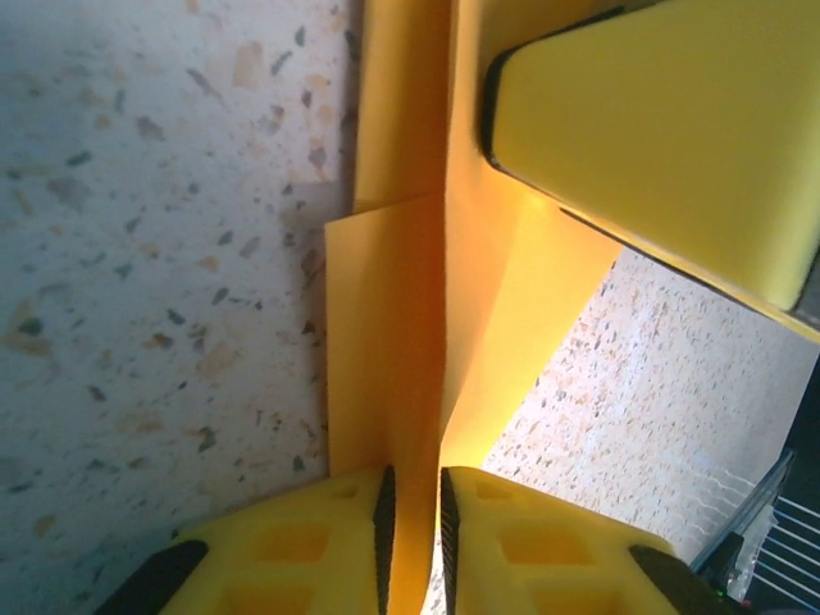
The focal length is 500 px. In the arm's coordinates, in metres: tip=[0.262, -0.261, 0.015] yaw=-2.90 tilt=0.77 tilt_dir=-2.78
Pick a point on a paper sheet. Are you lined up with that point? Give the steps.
Paper sheet: pixel (463, 276)
Going straight down, the gripper lands at: (408, 483)
Error right in the picture ~ 0.015 m
Error up in the picture ~ 0.039 m
Picture right, in the arm's axes = (cos(yaw), sin(yaw)) = (cos(-2.90), sin(-2.90)) = (-0.971, -0.239)
Picture up, in the arm's axes = (-sin(yaw), cos(yaw)) = (0.239, -0.971)
Move = error right * picture right + error up * picture up = 0.015 * (-0.971, -0.239) + 0.039 * (0.239, -0.971) = (-0.005, -0.041) m
Goal = tip + move = (0.262, -0.261) + (-0.005, -0.041) = (0.257, -0.302) m
Distance to move = sqrt((-0.005)**2 + (-0.041)**2) = 0.041 m
Lined up (within 0.02 m)? 0.041 >= 0.02, so no
